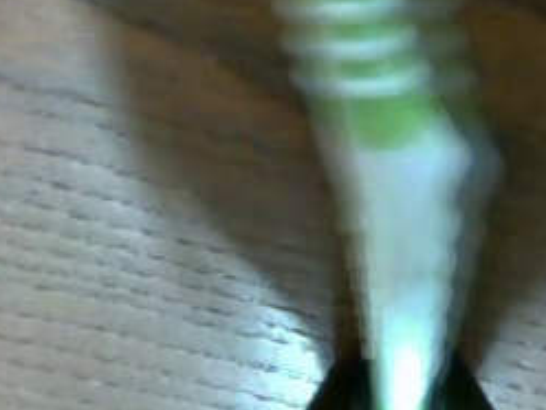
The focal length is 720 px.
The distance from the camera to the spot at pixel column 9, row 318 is 0.10 m.
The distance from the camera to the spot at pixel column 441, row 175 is 0.08 m.
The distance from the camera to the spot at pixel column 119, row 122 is 0.08 m.
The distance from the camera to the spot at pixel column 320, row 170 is 0.08 m.
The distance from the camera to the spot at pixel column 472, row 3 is 0.07 m.
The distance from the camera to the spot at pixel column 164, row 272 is 0.09 m.
